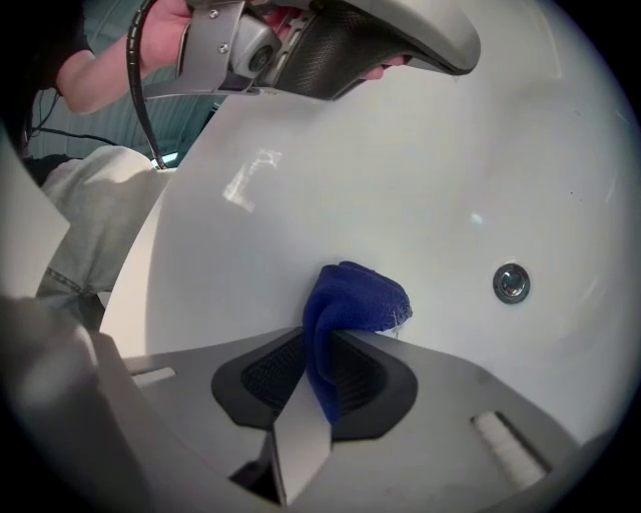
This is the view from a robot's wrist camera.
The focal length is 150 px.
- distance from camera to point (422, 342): 7.4 inches
